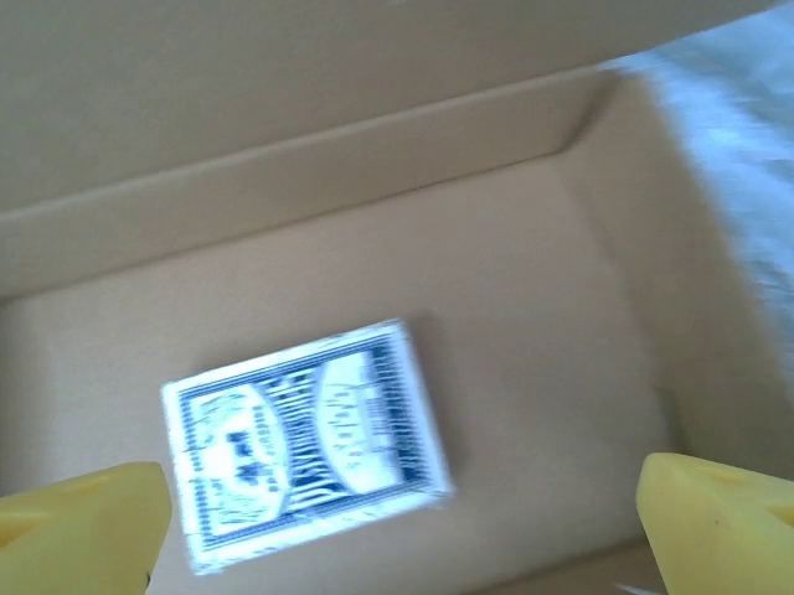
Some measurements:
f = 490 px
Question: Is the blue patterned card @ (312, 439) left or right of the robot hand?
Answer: Left, I think.

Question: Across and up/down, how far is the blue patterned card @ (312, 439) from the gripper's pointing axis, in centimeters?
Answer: The gripper should go 3cm left and 4cm down.

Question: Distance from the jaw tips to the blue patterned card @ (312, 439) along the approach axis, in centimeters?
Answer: Approx. 6cm.

